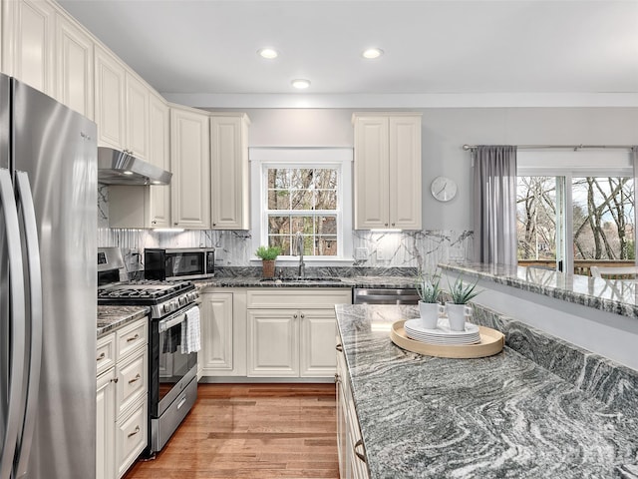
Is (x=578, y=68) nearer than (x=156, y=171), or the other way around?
(x=156, y=171)

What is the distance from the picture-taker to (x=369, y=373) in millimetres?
1084

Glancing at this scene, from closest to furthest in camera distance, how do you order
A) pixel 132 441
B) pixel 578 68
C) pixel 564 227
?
pixel 132 441 → pixel 578 68 → pixel 564 227

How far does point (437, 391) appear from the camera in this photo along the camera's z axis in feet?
3.15

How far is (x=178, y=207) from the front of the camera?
3482mm

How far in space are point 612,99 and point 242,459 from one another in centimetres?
464

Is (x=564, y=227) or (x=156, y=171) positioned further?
(x=564, y=227)

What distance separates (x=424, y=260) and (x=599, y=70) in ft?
7.42

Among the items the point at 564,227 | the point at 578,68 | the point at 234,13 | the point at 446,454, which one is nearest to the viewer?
the point at 446,454

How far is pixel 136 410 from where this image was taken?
82.9 inches

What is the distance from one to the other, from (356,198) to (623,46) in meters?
2.37

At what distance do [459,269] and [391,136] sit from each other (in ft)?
6.76

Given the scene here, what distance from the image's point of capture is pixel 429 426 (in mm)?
784

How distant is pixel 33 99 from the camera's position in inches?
45.6

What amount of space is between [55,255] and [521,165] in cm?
406

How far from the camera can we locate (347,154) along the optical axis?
12.9ft

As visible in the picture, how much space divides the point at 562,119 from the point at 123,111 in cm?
405

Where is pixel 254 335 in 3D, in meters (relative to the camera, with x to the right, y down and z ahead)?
(-0.56, 0.84, 3.36)

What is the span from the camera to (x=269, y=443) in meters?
2.43

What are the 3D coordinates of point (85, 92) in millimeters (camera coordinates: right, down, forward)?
(-1367, -860, 2260)

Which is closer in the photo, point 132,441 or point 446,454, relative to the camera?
point 446,454

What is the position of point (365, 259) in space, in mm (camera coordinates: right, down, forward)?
(472, 208, 3938)

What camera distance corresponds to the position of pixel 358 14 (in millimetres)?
2506
